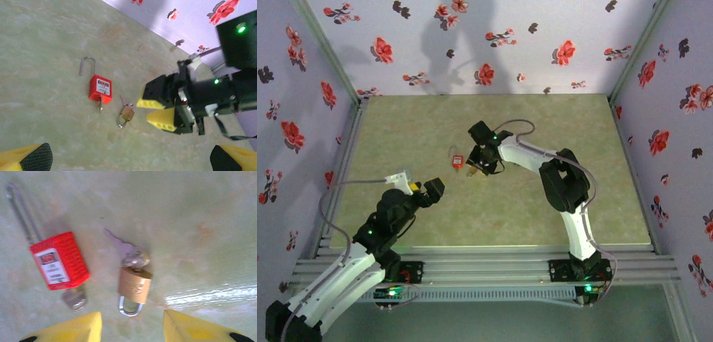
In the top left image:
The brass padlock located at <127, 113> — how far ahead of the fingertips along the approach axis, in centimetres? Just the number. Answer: 20.5
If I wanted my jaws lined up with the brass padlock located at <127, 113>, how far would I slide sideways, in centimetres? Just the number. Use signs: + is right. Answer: -0.9
